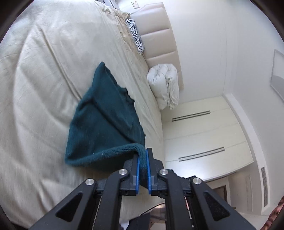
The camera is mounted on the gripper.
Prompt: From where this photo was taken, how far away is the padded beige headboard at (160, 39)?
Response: Roughly 143.8 cm

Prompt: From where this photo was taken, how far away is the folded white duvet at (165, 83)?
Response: Roughly 144.0 cm

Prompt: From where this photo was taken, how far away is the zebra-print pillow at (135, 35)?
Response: Roughly 118.6 cm

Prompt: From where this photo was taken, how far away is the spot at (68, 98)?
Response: Roughly 15.7 cm

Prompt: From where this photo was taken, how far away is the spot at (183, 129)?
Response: Roughly 237.2 cm

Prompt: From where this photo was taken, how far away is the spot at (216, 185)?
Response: Roughly 223.8 cm

